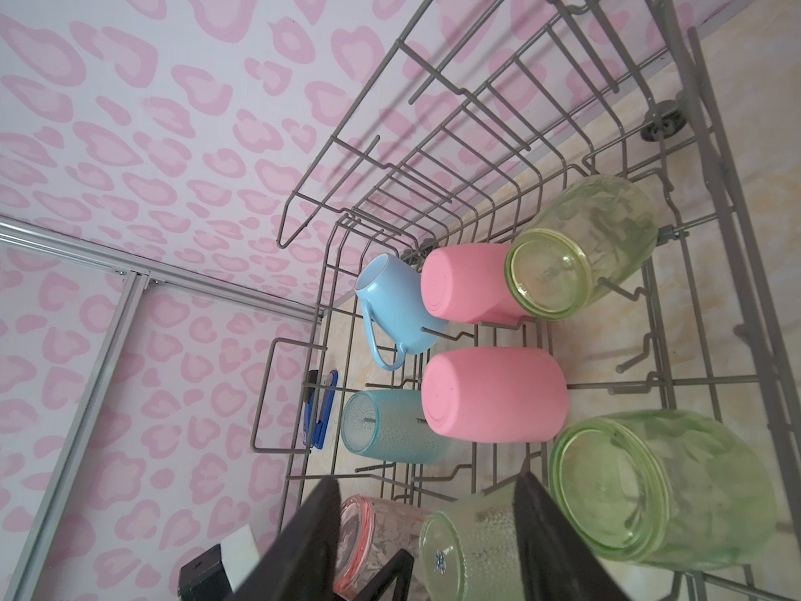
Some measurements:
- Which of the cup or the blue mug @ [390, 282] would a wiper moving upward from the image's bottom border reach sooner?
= the cup
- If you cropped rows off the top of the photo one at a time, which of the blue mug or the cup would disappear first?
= the blue mug
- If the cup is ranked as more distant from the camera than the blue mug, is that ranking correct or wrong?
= wrong
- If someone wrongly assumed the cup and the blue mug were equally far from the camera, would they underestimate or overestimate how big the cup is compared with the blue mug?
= overestimate
